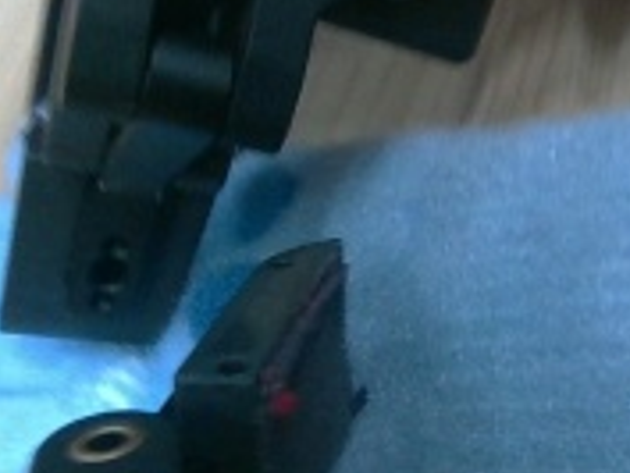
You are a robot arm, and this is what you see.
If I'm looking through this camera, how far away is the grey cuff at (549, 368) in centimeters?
Around 8.4 centimeters.

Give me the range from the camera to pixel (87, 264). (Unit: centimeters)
Around 10.1 centimeters.

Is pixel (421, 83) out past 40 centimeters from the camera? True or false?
False.

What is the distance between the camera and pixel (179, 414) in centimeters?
Around 6.9 centimeters.

